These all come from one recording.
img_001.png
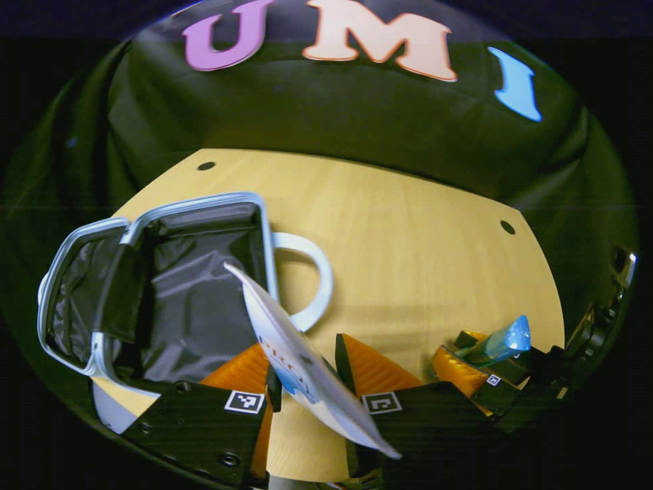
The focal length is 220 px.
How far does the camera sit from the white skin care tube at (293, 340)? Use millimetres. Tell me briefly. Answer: Somewhere near 75 mm.
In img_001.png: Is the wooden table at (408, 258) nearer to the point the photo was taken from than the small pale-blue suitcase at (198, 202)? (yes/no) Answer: no
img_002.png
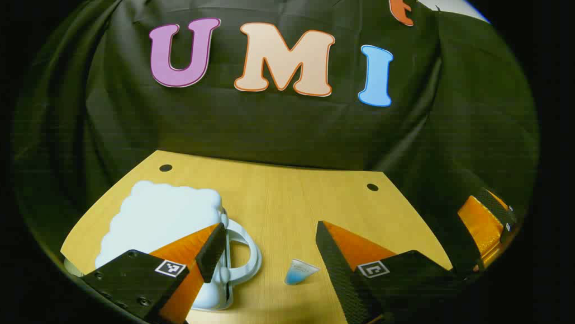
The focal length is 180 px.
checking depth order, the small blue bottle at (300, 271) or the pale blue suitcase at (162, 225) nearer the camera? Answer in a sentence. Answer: Pretty sure it's the pale blue suitcase.
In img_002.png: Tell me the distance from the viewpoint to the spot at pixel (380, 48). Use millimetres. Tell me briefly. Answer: 511 mm from the camera.
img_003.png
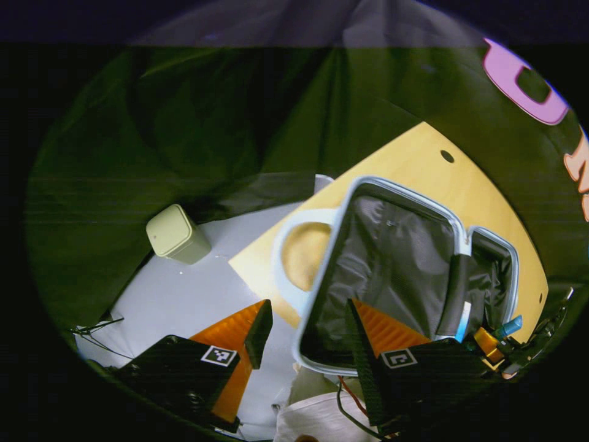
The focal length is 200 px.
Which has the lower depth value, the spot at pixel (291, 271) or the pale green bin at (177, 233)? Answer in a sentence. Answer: That would be the spot at pixel (291, 271).
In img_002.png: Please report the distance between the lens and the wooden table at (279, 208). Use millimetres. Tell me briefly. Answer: Looks like 500 mm.
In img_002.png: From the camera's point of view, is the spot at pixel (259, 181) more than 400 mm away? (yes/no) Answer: yes
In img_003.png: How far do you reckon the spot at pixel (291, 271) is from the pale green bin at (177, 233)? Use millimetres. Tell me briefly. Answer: Straight line: 618 mm.
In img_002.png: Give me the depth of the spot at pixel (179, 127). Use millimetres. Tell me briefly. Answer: About 604 mm from the camera.
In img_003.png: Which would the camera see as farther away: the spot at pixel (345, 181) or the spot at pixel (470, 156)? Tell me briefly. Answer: Probably the spot at pixel (470, 156).
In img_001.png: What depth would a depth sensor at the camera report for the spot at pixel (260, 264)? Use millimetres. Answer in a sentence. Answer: It's about 285 mm away.
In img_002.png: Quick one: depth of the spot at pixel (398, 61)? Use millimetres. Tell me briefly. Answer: Close to 543 mm.
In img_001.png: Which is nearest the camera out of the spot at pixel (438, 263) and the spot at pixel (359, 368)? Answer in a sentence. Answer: The closer one is the spot at pixel (359, 368).
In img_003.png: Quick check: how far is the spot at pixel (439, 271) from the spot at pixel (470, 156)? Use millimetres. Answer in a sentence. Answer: It's about 551 mm.
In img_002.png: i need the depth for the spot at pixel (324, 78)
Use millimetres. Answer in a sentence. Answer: The depth is 559 mm.
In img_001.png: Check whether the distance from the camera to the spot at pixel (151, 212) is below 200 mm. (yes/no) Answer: no
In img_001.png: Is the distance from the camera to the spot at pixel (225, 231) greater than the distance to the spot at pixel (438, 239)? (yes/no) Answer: no
